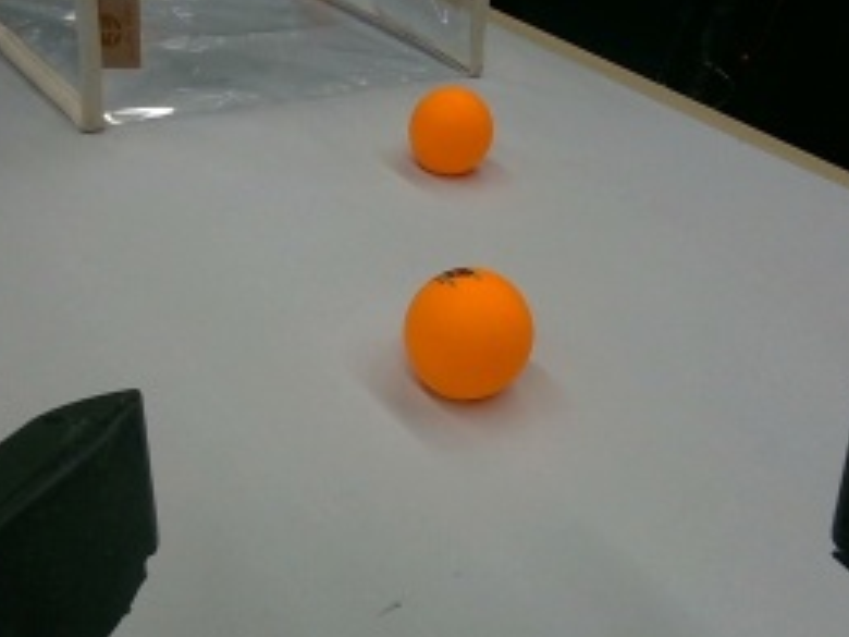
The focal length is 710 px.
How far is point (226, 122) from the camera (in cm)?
35.0
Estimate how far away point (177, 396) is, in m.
0.208
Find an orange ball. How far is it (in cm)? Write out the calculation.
Pixel: (471, 328)
Endpoints: (468, 269), (468, 400)
Size in pixels = 400 - 269 = 131 px
Physical size ≈ 3.8 cm
Distance = focal length · physical size / size in pixels = 710 · 3.8 / 131 = 20.6 cm
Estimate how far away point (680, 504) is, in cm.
20.6
